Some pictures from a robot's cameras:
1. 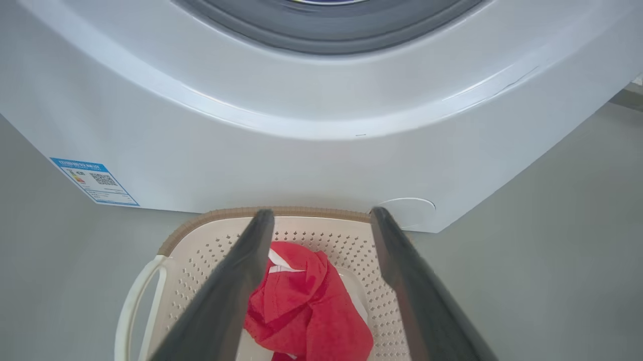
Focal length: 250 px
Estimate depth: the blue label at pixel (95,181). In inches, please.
13.3 inches.
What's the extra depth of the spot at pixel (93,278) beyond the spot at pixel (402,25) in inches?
6.4 inches.
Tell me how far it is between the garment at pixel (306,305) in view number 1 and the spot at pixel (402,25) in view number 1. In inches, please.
12.7 inches.
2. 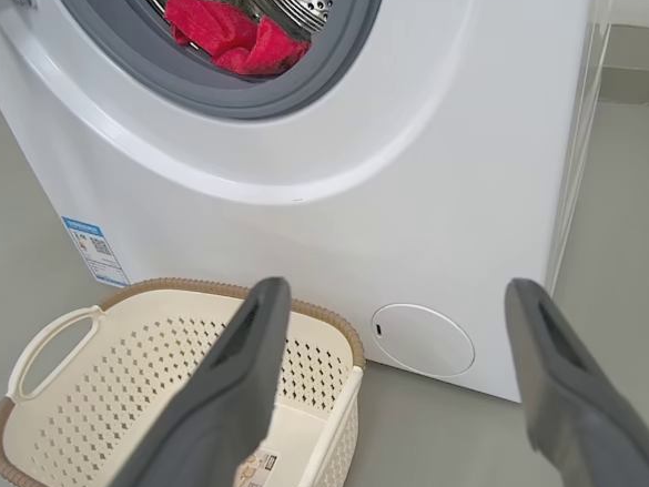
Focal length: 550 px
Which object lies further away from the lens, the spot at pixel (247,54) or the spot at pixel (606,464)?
The spot at pixel (247,54).
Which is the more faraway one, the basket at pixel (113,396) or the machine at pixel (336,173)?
The basket.
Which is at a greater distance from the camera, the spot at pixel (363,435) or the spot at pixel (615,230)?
The spot at pixel (615,230).
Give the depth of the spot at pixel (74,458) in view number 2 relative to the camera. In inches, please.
22.0 inches.
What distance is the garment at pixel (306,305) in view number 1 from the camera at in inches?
12.6 inches.
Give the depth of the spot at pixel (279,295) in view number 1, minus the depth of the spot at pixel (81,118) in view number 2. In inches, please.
-10.5 inches.
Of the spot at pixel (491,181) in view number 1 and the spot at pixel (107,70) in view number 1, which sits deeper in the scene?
The spot at pixel (491,181) in view number 1.
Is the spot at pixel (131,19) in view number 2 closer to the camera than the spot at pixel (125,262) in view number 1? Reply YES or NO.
NO.
